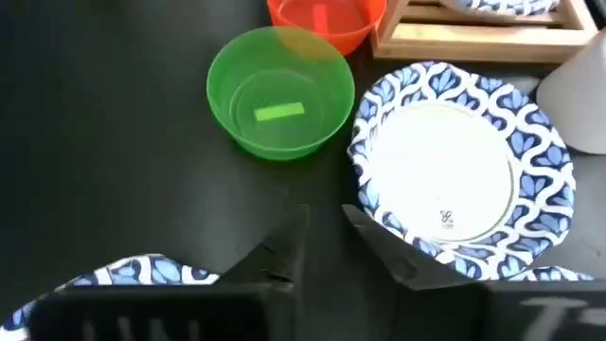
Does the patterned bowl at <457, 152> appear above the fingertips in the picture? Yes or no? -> Yes.
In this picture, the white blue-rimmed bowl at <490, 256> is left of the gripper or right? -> Going by the photo, right.
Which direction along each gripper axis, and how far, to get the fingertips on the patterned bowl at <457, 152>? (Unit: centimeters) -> Move 13.2 centimeters right, 2.9 centimeters down and 17.4 centimeters forward.
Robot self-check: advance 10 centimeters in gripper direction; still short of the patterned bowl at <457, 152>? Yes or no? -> yes
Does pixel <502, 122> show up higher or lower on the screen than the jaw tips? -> In the picture, pixel <502, 122> appears higher than the jaw tips.
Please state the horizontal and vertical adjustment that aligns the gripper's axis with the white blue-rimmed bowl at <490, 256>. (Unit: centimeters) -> You'd move 12.8 centimeters right and 8.3 centimeters down.
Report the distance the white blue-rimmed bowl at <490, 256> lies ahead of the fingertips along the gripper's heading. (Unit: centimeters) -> 9.2 centimeters ahead.
